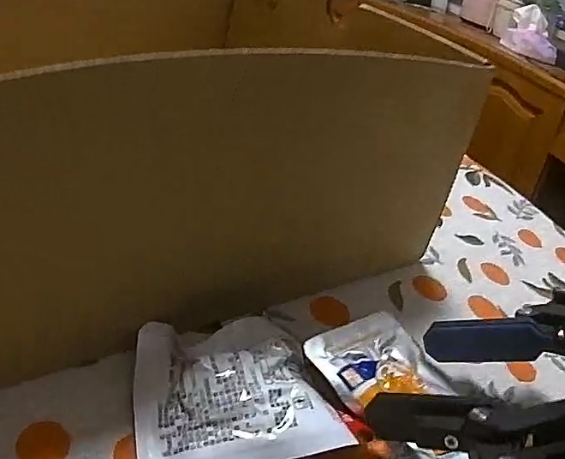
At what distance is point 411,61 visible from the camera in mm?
194

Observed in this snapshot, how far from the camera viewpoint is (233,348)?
190 mm

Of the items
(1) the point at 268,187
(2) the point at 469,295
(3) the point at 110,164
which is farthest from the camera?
(2) the point at 469,295

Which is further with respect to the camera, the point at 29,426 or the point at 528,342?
the point at 528,342

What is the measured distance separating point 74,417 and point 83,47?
0.882 feet

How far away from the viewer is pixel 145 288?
187mm

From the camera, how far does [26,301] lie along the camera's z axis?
0.157 meters

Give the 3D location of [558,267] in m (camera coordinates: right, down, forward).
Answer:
(0.200, 0.017, 0.343)

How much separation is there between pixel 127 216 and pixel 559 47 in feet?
5.439

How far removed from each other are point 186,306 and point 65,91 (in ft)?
0.353

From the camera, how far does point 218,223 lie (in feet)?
0.619

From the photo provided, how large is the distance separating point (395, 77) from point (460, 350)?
116 mm

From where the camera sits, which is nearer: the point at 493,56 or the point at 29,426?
the point at 29,426

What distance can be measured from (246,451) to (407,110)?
14.7 centimetres

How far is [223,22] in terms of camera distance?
39.3 cm

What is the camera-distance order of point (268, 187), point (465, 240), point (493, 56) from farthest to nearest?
point (493, 56) → point (465, 240) → point (268, 187)

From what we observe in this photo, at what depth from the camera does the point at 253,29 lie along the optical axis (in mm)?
376

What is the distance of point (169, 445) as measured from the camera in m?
0.167

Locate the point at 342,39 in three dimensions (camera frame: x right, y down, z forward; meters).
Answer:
(0.041, -0.118, 0.312)

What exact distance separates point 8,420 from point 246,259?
112 mm

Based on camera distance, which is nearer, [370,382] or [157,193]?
[157,193]

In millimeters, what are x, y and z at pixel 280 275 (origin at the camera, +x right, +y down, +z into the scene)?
(-1, 20, 231)

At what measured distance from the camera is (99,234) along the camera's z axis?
160 mm
